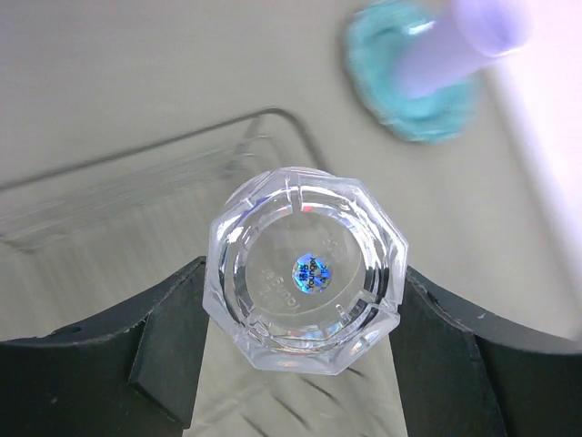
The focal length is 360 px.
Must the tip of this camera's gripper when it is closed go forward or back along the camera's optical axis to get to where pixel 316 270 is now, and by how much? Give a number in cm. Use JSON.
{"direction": "back", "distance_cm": 3.9}

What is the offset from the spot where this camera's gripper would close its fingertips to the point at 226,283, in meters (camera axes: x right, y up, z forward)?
(-0.022, -0.001, -0.040)

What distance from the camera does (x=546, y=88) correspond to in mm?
556

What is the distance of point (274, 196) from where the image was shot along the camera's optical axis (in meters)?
0.109

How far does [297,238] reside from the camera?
109 millimetres

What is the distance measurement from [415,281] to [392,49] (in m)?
0.453

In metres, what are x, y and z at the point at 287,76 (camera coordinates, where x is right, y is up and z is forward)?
(-0.009, 0.165, 0.412)

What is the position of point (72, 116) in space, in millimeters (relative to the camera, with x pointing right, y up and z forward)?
(-199, 91, 314)

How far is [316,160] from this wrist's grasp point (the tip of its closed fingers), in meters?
0.272

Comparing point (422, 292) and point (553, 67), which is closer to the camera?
point (422, 292)

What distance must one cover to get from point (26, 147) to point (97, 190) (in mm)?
65

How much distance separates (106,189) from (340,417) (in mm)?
317

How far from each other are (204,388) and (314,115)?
30.9 cm

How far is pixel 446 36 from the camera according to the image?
0.371 metres

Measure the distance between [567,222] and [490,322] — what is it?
2.125 feet

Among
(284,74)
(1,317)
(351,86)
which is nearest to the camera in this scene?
(1,317)

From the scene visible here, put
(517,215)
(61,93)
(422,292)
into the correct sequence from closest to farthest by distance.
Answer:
1. (422,292)
2. (61,93)
3. (517,215)

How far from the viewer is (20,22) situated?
31.1cm

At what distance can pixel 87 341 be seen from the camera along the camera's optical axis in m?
0.063

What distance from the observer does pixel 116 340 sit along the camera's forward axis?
0.070 m

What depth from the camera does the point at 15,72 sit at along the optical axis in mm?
302

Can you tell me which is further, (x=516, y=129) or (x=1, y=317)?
(x=516, y=129)

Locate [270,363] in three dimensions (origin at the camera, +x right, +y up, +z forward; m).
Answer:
(-0.008, -0.043, 0.106)

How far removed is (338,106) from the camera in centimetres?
43.4

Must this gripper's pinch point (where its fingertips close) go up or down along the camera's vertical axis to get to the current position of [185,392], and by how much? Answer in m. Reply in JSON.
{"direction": "down", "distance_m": 0.035}

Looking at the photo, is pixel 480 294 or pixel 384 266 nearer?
pixel 384 266

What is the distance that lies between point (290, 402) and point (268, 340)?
0.276 m
